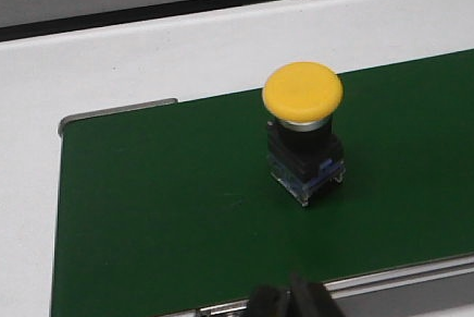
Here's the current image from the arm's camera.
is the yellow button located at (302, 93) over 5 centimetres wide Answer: no
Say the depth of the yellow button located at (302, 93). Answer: 24.7 centimetres from the camera.
